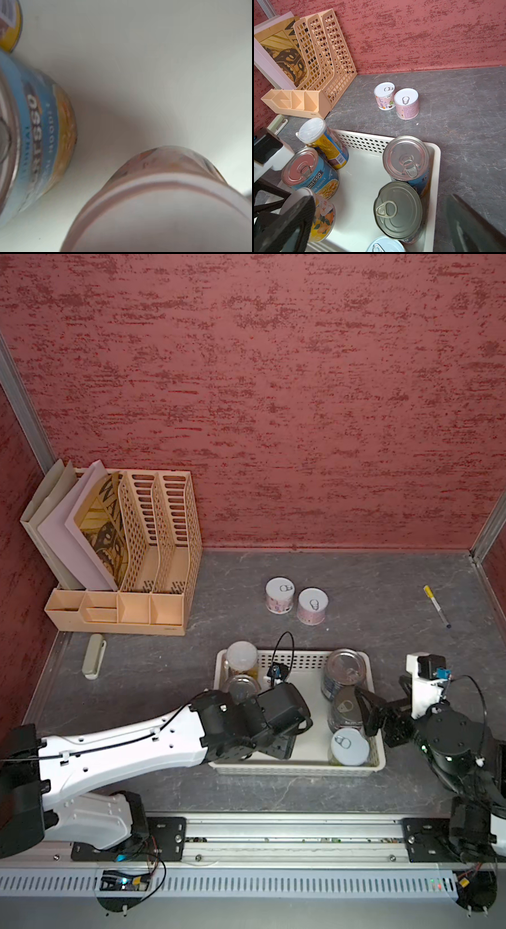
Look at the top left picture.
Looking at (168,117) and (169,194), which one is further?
(168,117)

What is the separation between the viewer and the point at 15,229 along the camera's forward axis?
0.21 meters

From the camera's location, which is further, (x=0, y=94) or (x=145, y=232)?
(x=0, y=94)

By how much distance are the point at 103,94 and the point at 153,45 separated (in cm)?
4.7

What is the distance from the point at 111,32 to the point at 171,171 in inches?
5.77

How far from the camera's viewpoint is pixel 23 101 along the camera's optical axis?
0.12 metres

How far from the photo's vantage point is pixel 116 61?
0.696ft

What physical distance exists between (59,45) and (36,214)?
0.11m

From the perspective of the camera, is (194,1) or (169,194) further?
(194,1)

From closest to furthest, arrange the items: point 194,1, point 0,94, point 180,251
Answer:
1. point 180,251
2. point 0,94
3. point 194,1

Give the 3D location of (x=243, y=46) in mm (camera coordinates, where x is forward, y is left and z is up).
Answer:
(210, -86, 54)

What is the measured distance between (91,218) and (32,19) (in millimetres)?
164

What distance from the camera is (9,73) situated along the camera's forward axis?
112mm

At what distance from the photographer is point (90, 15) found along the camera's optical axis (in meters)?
0.21

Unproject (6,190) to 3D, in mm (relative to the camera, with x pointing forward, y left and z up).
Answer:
(108, 38, -19)

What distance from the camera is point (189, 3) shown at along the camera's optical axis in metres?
0.21

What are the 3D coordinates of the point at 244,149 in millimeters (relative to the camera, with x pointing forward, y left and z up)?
(212, -86, -16)

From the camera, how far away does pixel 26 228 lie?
215 mm

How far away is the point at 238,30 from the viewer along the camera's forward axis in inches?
8.28

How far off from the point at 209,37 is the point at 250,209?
0.15 metres

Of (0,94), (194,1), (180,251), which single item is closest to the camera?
(180,251)

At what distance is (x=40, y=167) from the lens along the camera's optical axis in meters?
0.13

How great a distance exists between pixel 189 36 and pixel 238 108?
2.36 inches
